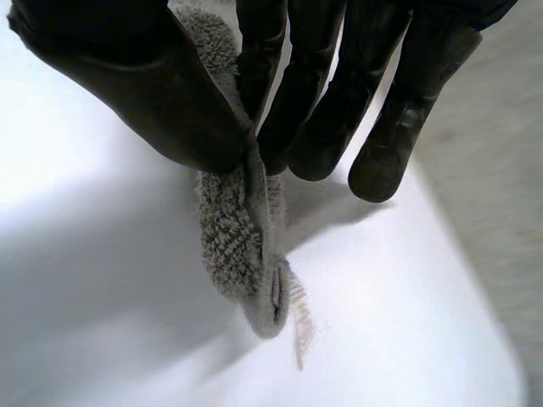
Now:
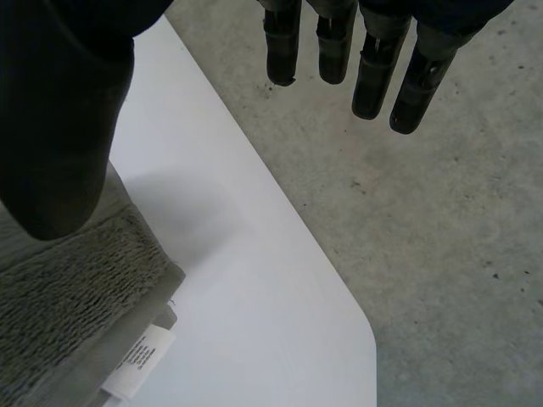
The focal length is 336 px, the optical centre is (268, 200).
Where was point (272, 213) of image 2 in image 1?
[440, 244]
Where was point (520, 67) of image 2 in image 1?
out of view
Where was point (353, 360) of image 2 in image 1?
[502, 394]
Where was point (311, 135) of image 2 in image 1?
[489, 178]
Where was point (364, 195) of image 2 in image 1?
[539, 243]
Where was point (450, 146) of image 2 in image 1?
out of view
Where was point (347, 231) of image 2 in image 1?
[512, 273]
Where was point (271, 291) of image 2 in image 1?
[437, 311]
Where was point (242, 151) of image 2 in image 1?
[419, 186]
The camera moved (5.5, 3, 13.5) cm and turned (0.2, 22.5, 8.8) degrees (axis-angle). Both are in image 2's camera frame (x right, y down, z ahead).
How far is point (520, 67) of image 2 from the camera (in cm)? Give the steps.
Match in image 1: out of view, so can't triangulate
Estimated depth ≈ 42.8 cm
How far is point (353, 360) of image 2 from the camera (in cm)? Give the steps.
Match in image 1: (502, 394)
Lens distortion: small
With the camera's turn undone = (502, 394) rotated by (-0.2, -22.5, -8.8) degrees = (363, 340)
Shift in y = 340 − 360 = -20 px
Pixels from centre = 340 − 200 = 140 px
Depth = (focal length × move down − pixels from centre × move ahead) / shift = (336 × 3 − 140 × 13.5) / (-20) = (1008 − 1890) / (-20) = -882 / (-20) = 44.1 cm
